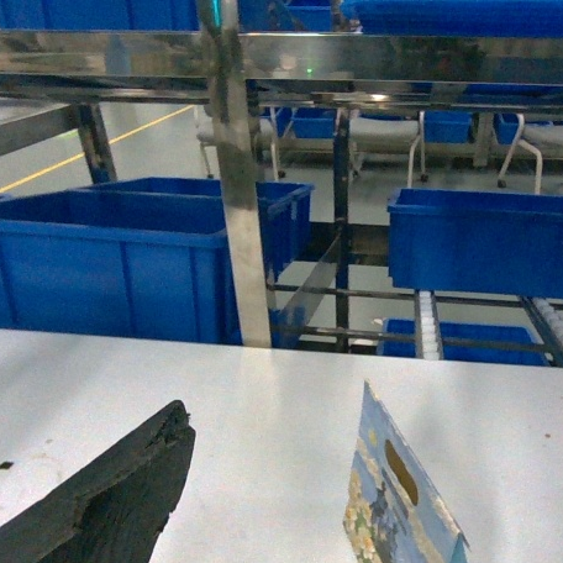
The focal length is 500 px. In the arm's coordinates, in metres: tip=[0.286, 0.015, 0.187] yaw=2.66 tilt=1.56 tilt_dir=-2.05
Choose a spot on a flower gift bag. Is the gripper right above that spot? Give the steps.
Flower gift bag: pixel (400, 525)
Spot straight below the gripper: below the picture
Error right in the picture ≈ 0.014 m
Error up in the picture ≈ 0.121 m
Picture right, in the arm's axes = (cos(yaw), sin(yaw)) = (cos(2.66), sin(2.66)) = (-0.886, 0.463)
Picture up, in the arm's axes = (-sin(yaw), cos(yaw)) = (-0.463, -0.886)
Move = error right · picture right + error up · picture up = 0.014 · (-0.886, 0.463) + 0.121 · (-0.463, -0.886) = (-0.068, -0.101) m
Target = tip + move = (0.286, 0.015) + (-0.068, -0.101) = (0.218, -0.086) m
Length of the move = √((-0.068)² + (-0.101)²) = 0.122 m
Lined up (within 0.02 m)? 0.122 ≥ 0.02, so no
